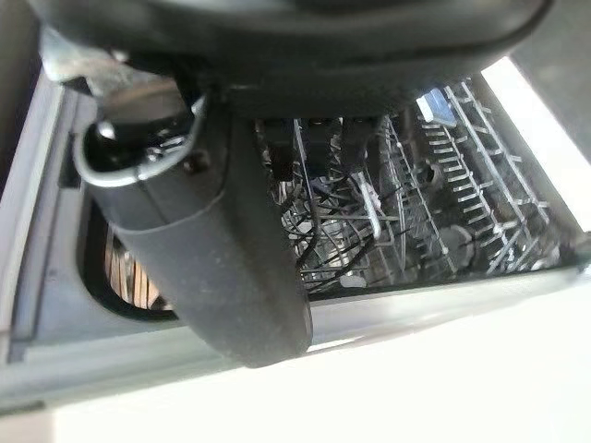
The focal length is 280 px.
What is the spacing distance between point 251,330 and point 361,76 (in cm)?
6.6

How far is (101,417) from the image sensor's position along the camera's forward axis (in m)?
0.11

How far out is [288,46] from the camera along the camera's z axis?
45 mm

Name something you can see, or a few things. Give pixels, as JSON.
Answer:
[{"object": "wire rack", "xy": [434, 212]}]

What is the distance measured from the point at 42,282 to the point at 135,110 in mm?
99

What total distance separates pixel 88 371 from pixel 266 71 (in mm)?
119

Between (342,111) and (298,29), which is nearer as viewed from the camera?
(298,29)

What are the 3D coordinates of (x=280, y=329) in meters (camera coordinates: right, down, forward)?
(-0.004, 0.029, 0.082)

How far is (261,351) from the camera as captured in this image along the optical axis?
3.38 inches

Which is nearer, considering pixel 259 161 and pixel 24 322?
pixel 259 161

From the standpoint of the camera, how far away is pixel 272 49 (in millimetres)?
45

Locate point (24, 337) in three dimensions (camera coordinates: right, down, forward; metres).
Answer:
(-0.095, 0.037, 0.097)

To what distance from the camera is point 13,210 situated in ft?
0.37

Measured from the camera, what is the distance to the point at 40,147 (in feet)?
0.42

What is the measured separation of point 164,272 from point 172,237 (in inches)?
0.50

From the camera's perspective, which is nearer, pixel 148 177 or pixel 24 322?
pixel 148 177

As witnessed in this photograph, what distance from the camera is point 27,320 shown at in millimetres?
100

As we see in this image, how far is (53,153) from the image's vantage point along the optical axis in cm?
13.0
